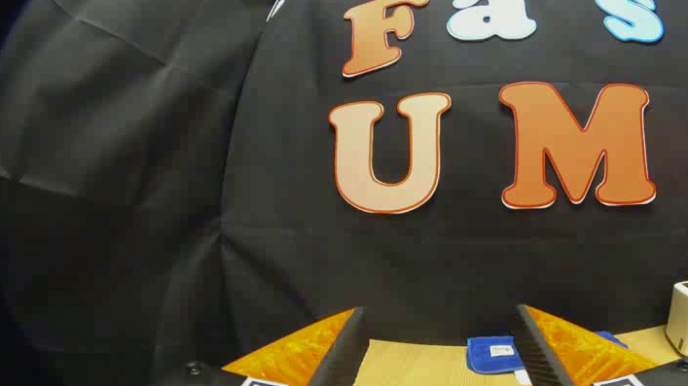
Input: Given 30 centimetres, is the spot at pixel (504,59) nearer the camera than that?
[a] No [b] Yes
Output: a
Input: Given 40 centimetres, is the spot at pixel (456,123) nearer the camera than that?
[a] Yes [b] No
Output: b
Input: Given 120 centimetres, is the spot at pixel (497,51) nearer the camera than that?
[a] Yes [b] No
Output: a
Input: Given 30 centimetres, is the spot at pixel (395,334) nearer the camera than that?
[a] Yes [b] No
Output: b
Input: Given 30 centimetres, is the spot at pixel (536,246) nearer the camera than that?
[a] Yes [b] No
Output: b
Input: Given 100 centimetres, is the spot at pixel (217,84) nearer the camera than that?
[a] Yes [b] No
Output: a
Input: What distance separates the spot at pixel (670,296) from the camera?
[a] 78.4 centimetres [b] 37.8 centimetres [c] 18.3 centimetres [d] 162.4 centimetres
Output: b
